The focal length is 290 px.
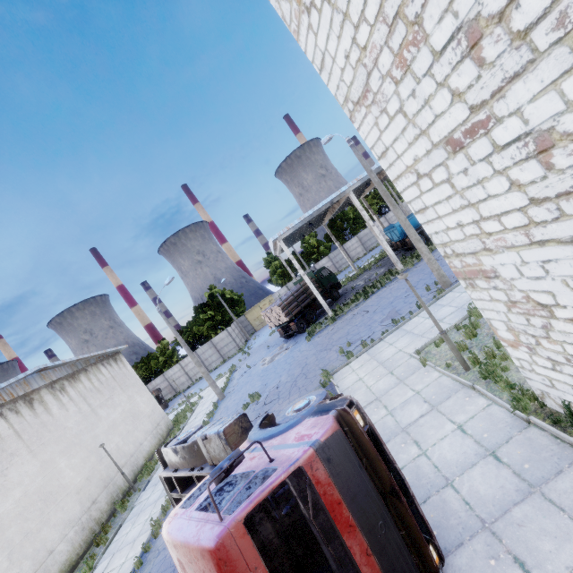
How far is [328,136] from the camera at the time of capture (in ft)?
51.6

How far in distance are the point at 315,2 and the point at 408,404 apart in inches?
367

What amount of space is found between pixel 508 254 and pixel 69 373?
75.8ft

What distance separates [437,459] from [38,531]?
53.6 ft

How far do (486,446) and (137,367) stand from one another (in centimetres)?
4677

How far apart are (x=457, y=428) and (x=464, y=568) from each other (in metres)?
2.81

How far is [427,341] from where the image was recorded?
10.6 metres

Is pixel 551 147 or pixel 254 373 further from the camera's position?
pixel 254 373

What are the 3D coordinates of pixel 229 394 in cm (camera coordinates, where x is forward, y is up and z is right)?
(2275, -857, -451)

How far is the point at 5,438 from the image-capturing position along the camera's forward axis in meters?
13.1

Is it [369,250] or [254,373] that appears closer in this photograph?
[254,373]

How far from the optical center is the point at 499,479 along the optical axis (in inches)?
202

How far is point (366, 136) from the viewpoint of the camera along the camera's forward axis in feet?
18.0

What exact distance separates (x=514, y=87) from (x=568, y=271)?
2.28 m

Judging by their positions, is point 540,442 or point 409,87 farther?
point 540,442

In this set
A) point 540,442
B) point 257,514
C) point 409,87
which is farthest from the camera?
point 540,442

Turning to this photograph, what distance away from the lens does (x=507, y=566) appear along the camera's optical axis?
4074 millimetres

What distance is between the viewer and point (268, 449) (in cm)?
458

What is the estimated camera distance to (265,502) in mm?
4617

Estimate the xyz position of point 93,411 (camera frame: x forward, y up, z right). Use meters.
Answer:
(18.23, -7.95, -12.28)

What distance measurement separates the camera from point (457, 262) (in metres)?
5.42

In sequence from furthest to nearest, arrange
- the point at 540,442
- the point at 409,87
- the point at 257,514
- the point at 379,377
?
the point at 379,377, the point at 540,442, the point at 257,514, the point at 409,87

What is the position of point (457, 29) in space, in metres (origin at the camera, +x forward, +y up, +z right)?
(2.94, 2.63, 1.76)
